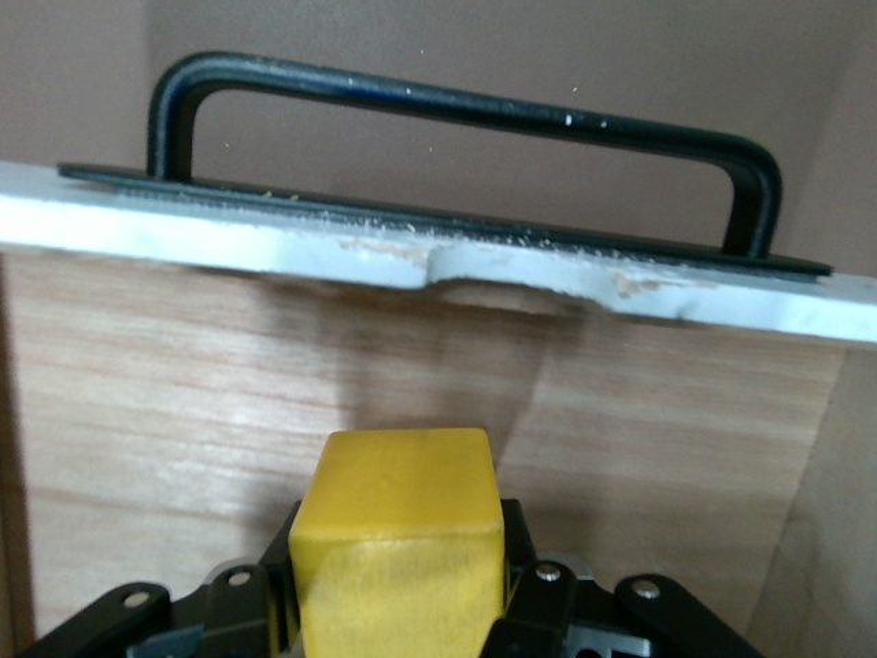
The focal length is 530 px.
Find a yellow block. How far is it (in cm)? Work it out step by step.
Pixel: (398, 531)
Opposite edges: (289, 543), (502, 543)
Span in pixels = 502 − 289 = 213 px
Actual span ≈ 4.8 cm
Distance from the camera = focal length × actual span / span in pixels = 530 × 4.8 / 213 = 11.9 cm
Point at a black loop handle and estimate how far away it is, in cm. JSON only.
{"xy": [193, 78], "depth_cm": 11.7}
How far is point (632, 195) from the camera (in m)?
0.286
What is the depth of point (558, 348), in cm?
17.6
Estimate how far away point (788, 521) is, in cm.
20.5
